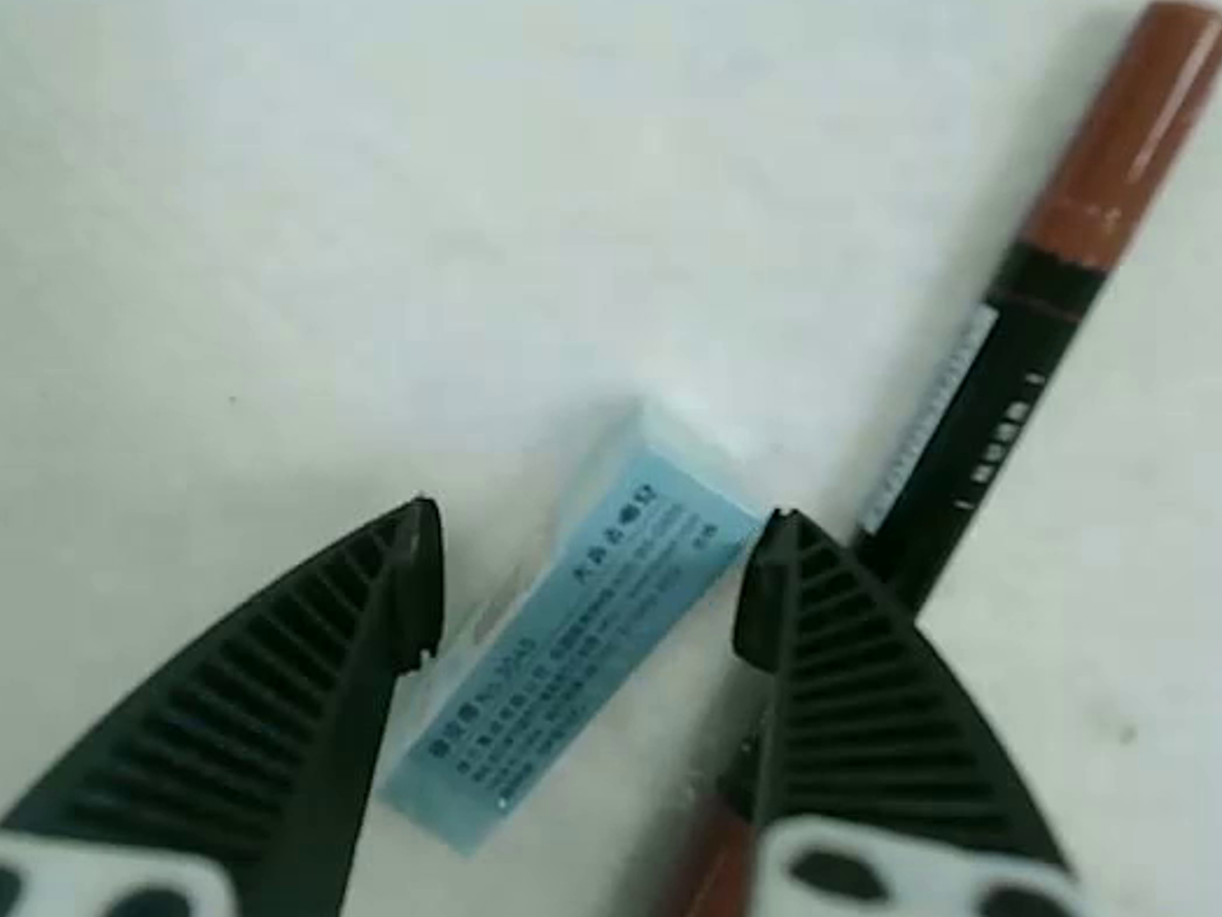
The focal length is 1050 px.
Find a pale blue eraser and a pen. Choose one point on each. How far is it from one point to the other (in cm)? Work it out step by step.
Pale blue eraser: pixel (553, 649), depth ≈ 13.4 cm
Pen: pixel (1045, 297), depth ≈ 11.6 cm
Difference in the image plane ≈ 6.9 cm
Depth difference = 13.4 - 11.6 = 1.8 cm
Total distance = √(difference in the image plane² + depth difference²) = √(6.9² + 1.8²) = 7.1 cm
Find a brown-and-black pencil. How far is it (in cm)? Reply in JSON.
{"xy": [999, 372], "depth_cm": 12.0}
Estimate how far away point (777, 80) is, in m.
0.12
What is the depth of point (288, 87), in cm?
13.4
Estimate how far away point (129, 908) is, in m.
0.07
